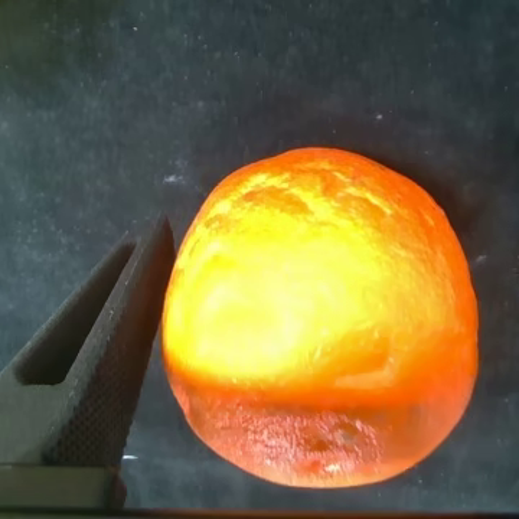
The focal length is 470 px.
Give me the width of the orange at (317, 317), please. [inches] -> roughly 2.5 inches
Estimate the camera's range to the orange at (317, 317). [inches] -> Roughly 3.1 inches.
